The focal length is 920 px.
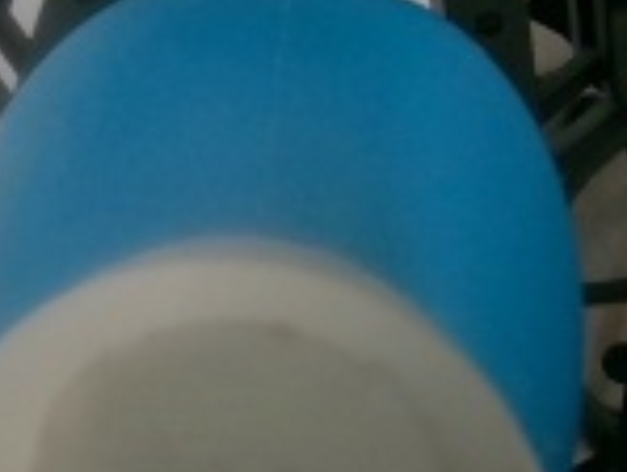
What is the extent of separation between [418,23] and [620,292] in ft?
2.87

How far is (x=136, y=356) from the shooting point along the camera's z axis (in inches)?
1.99

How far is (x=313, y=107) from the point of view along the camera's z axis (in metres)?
0.06

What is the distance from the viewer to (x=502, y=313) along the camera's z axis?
3.01 inches

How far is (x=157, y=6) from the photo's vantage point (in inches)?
3.28

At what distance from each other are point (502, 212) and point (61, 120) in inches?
1.48

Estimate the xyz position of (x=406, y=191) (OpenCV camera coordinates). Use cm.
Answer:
(0.6, -0.3, 6.9)

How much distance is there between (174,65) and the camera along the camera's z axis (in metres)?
0.08

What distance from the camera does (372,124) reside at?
0.225 feet

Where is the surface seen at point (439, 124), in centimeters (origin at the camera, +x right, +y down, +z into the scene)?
(0.9, -0.8, 7.4)

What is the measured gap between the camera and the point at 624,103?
0.12m

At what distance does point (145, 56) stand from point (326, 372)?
38 mm

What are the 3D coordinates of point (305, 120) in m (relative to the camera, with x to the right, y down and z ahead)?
(-0.001, -0.008, 0.062)

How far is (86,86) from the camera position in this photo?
0.256ft

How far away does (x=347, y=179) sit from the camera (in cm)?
6.2

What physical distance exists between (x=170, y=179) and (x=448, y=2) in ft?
0.20
